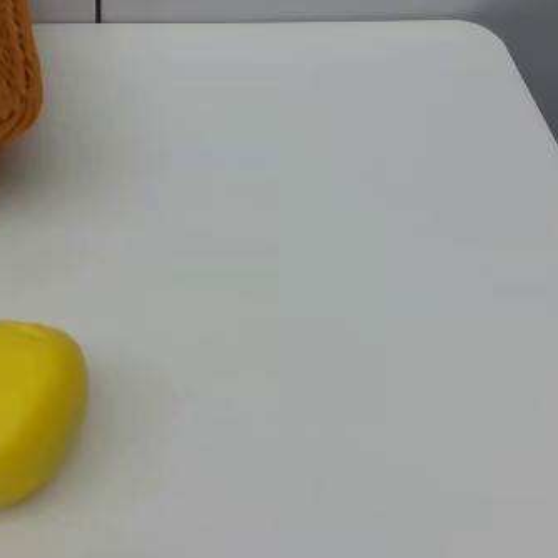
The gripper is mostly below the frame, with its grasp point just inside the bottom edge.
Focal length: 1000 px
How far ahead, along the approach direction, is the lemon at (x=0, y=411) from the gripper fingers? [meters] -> Around 0.252 m forward.
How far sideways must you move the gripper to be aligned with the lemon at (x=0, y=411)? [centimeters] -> 7.1 cm left or so.
